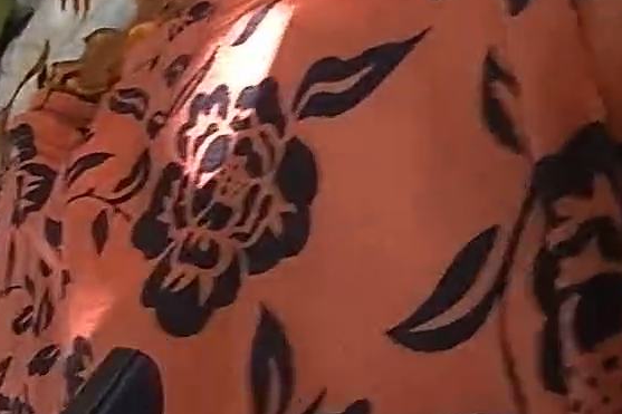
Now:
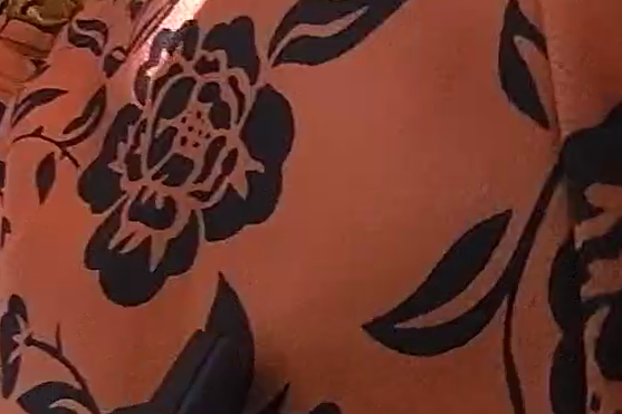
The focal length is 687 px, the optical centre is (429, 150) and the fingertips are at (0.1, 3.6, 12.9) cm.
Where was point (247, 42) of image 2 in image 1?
[273, 101]
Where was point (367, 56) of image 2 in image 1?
[375, 106]
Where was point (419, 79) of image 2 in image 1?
[418, 124]
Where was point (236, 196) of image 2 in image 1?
[272, 235]
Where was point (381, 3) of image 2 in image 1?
[384, 61]
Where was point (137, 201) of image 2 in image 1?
[185, 246]
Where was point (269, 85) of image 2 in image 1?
[295, 137]
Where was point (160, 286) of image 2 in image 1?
[209, 317]
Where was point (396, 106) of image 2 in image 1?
[402, 147]
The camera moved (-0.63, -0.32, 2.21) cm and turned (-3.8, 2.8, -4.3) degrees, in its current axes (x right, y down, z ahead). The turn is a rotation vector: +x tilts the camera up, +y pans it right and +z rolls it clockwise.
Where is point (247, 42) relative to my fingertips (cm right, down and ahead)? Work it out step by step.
Match in image 1: (273, 101)
Lens distortion: small
Without the rotation = (273, 101) rotated by (3.8, -2.8, 4.3) degrees = (242, 41)
Parallax in x = 242 - 247 = -5 px, too small to triangulate
Estimated depth ≈ 13.9 cm
Right of the camera ≈ -3.8 cm
Down from the camera ≈ -2.3 cm
Offset = (right, down, depth) - fingertips = (-3.8, -2.3, 13.9) - (0.1, 3.6, 12.9) = (-3.9, -5.9, 1.0) cm
Between the fingers? no
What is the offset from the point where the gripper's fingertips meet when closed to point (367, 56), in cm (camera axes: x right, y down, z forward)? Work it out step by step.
Match in image 1: (375, 106)
Lens distortion: small
Without the rotation = (375, 106) rotated by (3.8, -2.8, 4.3) degrees = (346, 54)
Parallax in x = 346 - 367 = -21 px
Pixels from centre = 346 - 429 = -83 px
Depth = (focal length · move right - pixels from centre · move ahead) / parallax = (687 · (-0.63) - (-83) · 2.21) / (-21) = (-432.81 - (-183.43)) / (-21) = -249.38 / (-21) = 11.9 cm
Right of the camera = (x - centre x) · depth / focal length = (367 - 429) · 11.9 / 687 = -1.1 cm
Down from the camera = (y - centre y) · depth / focal length = (56 - 150) · 11.9 / 687 = -1.6 cm
Offset = (right, down, depth) - fingertips = (-1.1, -1.6, 11.9) - (0.1, 3.6, 12.9) = (-1.2, -5.2, -1.0) cm
Between the fingers? no
